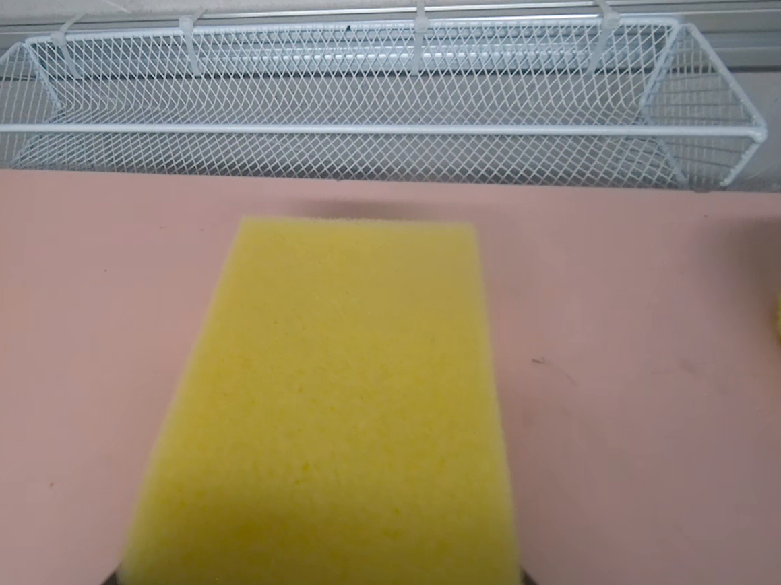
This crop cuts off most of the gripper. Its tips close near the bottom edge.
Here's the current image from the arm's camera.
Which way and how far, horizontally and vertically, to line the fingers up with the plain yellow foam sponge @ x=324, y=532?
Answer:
left: 0.1 cm; up: 2.5 cm
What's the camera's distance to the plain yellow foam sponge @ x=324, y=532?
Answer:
7.2 cm
